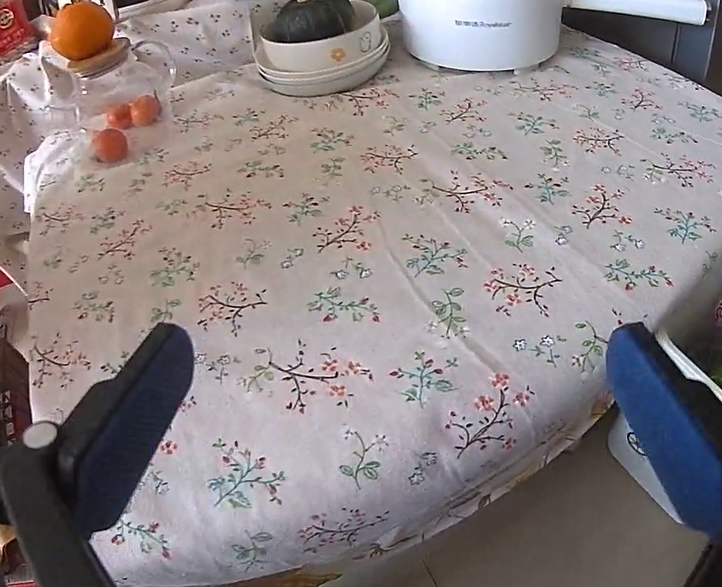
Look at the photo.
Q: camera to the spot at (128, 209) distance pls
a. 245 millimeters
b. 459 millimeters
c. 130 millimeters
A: b
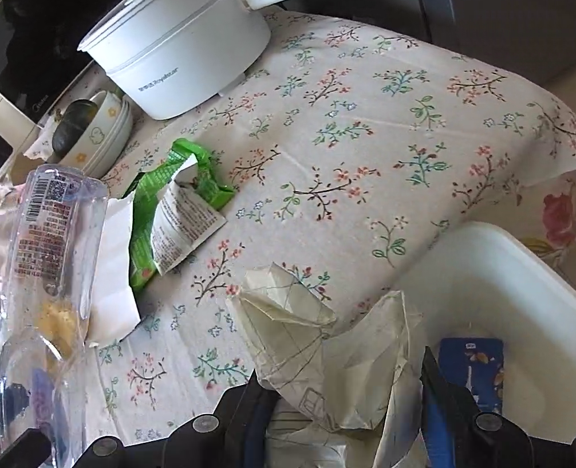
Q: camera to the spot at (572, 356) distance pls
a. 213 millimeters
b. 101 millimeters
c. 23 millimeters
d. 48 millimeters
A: a
